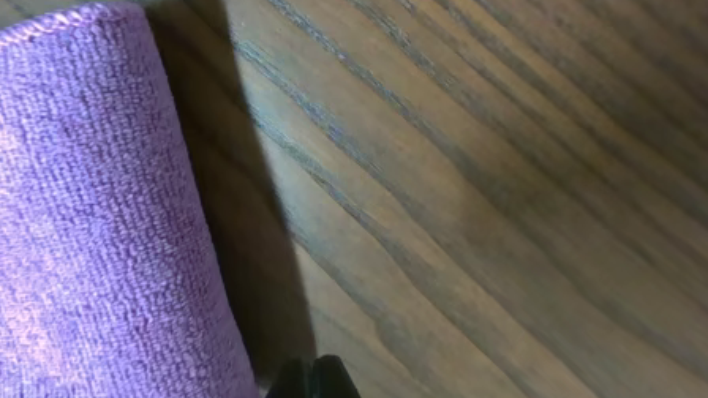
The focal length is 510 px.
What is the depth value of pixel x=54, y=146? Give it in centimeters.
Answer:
10.8 centimeters
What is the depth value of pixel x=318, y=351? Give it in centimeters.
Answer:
15.9 centimeters
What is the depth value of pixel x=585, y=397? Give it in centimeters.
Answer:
15.4 centimeters
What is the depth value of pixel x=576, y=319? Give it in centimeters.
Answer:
14.7 centimeters
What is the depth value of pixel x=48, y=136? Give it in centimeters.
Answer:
10.7 centimeters
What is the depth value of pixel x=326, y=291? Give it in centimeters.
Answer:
15.2 centimeters
